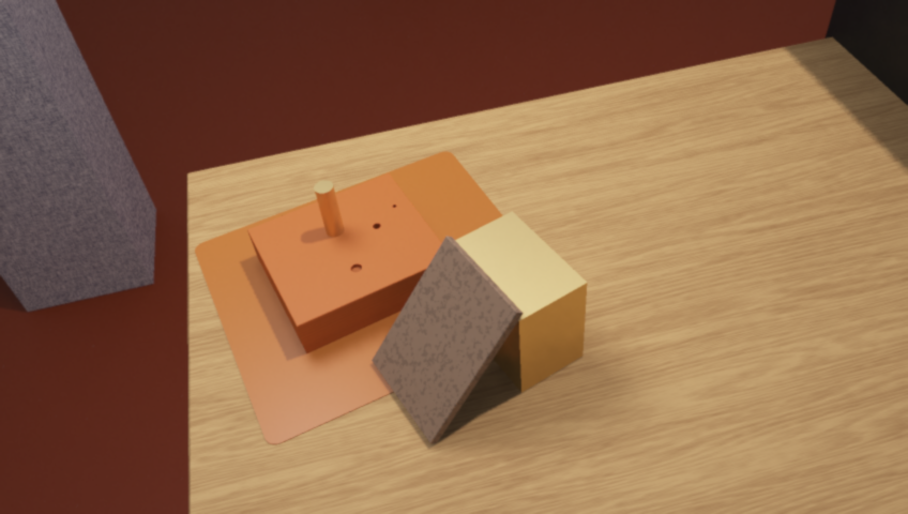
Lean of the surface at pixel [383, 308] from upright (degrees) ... 0 degrees
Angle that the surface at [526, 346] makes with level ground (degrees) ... 90 degrees
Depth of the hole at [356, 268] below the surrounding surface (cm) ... 0.4 cm
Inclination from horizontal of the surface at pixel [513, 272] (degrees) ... 0 degrees
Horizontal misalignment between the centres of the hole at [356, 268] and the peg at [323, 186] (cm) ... 5.4 cm
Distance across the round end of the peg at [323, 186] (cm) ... 1.7 cm
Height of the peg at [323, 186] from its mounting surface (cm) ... 5.4 cm
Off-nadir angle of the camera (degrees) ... 44 degrees
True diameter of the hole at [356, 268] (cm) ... 1.0 cm
